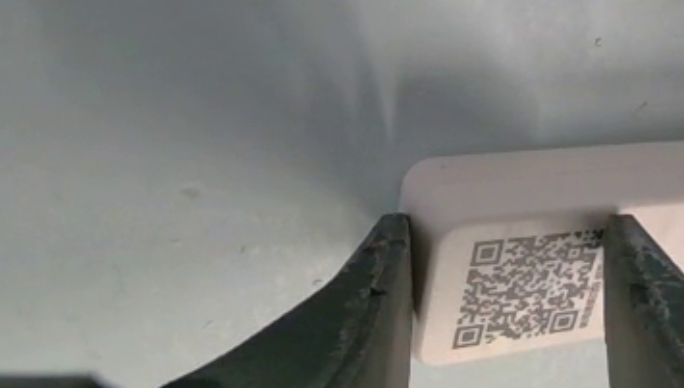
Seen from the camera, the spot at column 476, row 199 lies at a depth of 13.9 centimeters.
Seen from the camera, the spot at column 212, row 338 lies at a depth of 16.3 centimeters.
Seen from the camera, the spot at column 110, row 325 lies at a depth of 15.6 centimeters.
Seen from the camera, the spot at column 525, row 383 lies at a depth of 19.6 centimeters.
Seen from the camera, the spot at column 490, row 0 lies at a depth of 13.1 centimeters.
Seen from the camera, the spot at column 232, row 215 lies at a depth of 14.7 centimeters.
